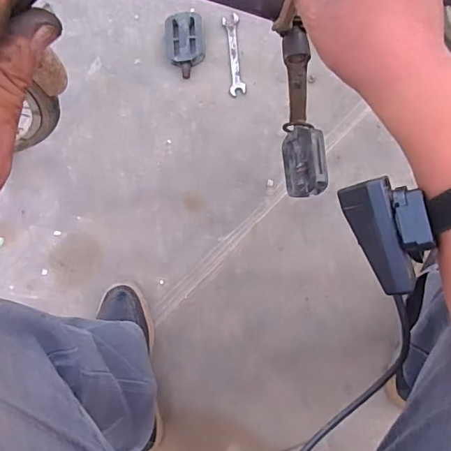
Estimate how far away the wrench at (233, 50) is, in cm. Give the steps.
Opposite edges: (228, 16), (236, 96)
Actual size across the view ≈ 14.2 cm
Size in the image = √((236 − 228)² + (96 − 16)²) = 80 px
Focal length ≈ 460 px
Depth = focal length × actual size / size in the image = 460 × 14.2 / 80 = 81.7 cm
